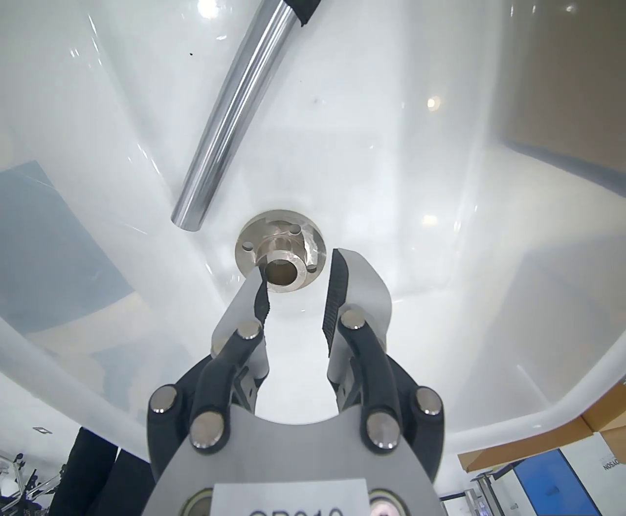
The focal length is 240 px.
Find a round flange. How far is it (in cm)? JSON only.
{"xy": [283, 242], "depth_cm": 13.0}
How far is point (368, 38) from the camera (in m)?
0.098
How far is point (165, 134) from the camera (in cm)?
11.5
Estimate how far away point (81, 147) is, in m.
0.115
